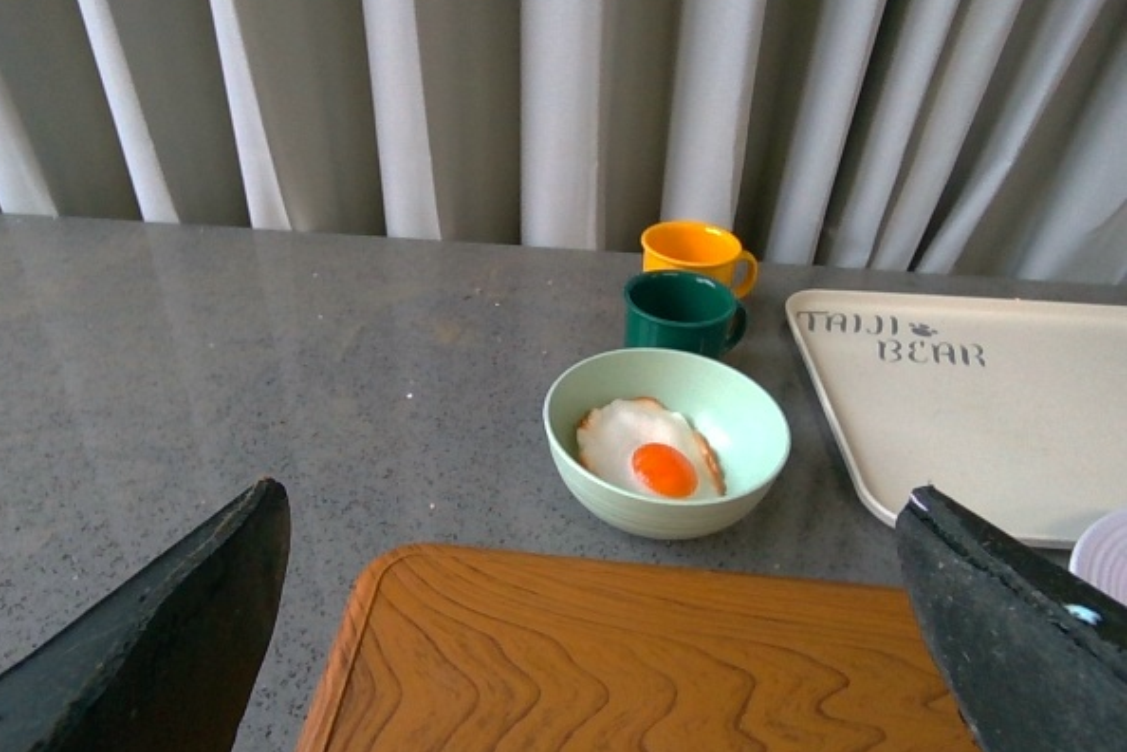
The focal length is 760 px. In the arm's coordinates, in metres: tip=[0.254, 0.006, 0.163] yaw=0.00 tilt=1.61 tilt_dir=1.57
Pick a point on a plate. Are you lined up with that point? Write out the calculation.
Plate: pixel (1108, 555)
Spot straight below the gripper: below the picture
Error right in the picture: about 0.298 m
Error up in the picture: about 0.210 m
Picture right, in the arm's axes = (cos(yaw), sin(yaw)) = (cos(0.00), sin(0.00)) = (1.000, 0.000)
Picture up, in the arm's axes = (-sin(yaw), cos(yaw)) = (0.000, 1.000)
Move = error right * picture right + error up * picture up = 0.298 * (1.000, 0.000) + 0.210 * (0.000, 1.000) = (0.298, 0.210) m
New position = tip + move = (0.254, 0.006) + (0.298, 0.210) = (0.552, 0.216) m
Length of the move = sqrt(0.298^2 + 0.210^2) = 0.365 m
Lined up (within 0.02 m)? 0.365 >= 0.02, so no
